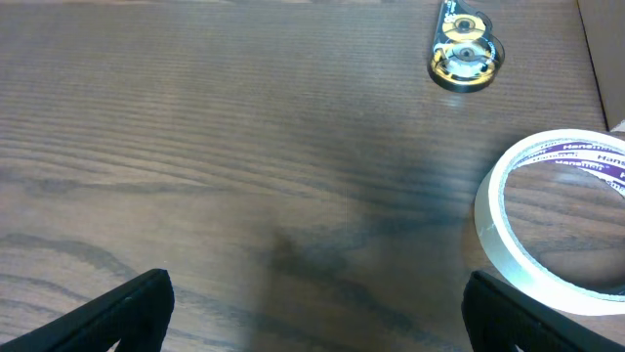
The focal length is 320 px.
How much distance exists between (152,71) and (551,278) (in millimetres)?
301

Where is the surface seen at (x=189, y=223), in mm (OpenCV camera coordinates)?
(-79, 30, 199)

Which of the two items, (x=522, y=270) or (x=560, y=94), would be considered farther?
(x=560, y=94)

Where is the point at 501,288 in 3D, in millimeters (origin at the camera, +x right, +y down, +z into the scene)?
(47, 28, 80)

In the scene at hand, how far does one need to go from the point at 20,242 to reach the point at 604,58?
402 mm

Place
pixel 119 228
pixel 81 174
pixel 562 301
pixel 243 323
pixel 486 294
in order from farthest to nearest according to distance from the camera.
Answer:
1. pixel 81 174
2. pixel 119 228
3. pixel 243 323
4. pixel 562 301
5. pixel 486 294

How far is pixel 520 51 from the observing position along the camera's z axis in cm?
22.3

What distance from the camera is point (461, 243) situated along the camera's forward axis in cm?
17.3

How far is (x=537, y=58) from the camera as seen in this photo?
0.719 feet

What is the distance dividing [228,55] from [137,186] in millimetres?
126

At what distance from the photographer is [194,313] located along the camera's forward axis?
175 millimetres

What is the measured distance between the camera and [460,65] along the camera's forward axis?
21.2 centimetres

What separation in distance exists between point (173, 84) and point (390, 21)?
181mm

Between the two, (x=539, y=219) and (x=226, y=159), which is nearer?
(x=539, y=219)

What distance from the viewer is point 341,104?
8.80 inches

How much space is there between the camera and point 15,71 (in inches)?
11.33

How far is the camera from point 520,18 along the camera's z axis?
0.777 feet

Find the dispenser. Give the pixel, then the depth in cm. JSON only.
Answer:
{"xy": [465, 55], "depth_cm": 21.3}
